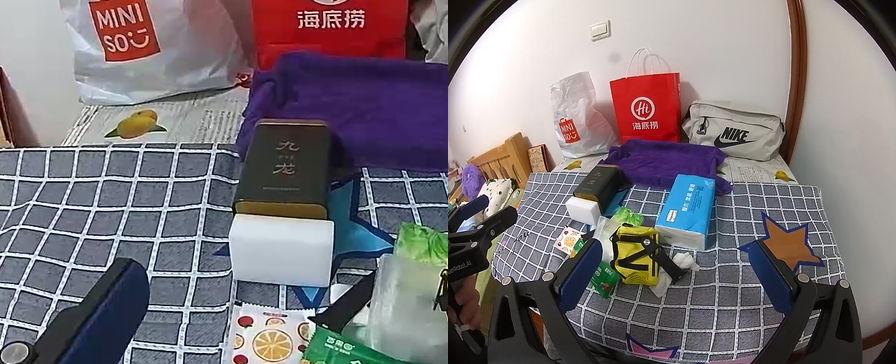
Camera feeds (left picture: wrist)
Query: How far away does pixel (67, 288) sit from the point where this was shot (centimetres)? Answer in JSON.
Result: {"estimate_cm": 37.3}
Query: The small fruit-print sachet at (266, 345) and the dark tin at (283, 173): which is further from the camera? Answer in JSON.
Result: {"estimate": "dark tin"}
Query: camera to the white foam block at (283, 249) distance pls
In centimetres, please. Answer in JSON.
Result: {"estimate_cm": 32.1}
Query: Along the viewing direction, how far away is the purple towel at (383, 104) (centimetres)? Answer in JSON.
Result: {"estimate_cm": 52.9}
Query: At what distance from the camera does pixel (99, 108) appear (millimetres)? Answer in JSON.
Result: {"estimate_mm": 628}
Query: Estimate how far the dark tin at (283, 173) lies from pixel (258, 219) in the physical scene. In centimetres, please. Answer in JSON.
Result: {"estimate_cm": 5.2}
